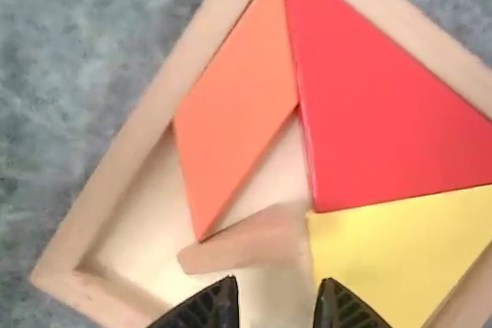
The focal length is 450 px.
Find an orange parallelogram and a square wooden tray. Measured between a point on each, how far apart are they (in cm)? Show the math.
Orange parallelogram: at (240, 131), depth ≈ 12.8 cm
Square wooden tray: at (119, 197), depth ≈ 13.6 cm
Gap in the image plane ≈ 4.1 cm
Depth gap = 13.6 - 12.8 = 0.8 cm
Distance = √(gap in the image plane² + depth gap²) = √(4.1² + 0.8²) = 4.2 cm
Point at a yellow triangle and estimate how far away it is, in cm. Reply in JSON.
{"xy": [416, 252], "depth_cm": 13.6}
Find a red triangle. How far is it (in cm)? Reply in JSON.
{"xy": [395, 110], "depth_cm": 13.0}
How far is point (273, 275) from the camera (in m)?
0.143
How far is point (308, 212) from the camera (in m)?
0.137
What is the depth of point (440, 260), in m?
0.137
